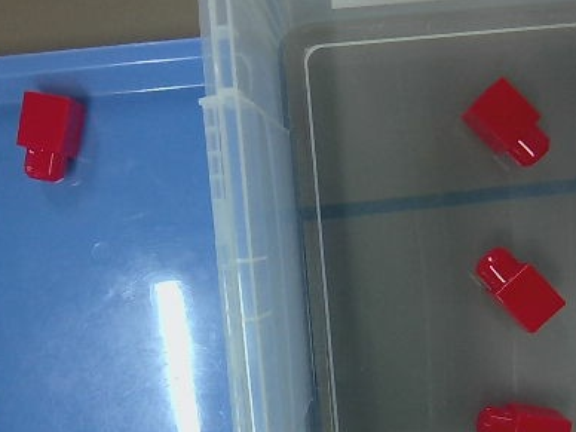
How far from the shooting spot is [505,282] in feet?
1.48

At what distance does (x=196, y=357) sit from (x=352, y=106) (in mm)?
211

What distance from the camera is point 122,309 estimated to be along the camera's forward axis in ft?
1.64

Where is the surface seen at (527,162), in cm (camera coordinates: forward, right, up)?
(45.8, 16.0, 3.6)

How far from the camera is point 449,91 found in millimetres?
487

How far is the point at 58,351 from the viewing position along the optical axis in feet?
1.64

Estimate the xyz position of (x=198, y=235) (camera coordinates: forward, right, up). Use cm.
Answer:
(49.7, -6.4, -1.4)

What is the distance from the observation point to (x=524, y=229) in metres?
0.48

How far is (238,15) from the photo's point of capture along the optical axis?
1.109 ft

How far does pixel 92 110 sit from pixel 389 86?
0.21 metres

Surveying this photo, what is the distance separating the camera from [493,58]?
48.5 centimetres

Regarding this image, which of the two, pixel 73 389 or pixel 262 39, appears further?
pixel 73 389

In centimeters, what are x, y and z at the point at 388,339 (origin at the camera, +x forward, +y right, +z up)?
(48.6, 7.2, -8.8)

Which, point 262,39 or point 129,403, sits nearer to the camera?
point 262,39

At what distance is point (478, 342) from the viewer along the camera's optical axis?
1.582 feet

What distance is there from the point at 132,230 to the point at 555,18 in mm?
332

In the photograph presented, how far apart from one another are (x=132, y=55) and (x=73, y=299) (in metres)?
0.18

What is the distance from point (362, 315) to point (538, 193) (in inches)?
5.93

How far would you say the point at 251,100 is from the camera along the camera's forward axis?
0.35 metres

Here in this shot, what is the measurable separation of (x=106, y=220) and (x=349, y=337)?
19.4 centimetres

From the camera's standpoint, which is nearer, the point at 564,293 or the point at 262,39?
the point at 262,39
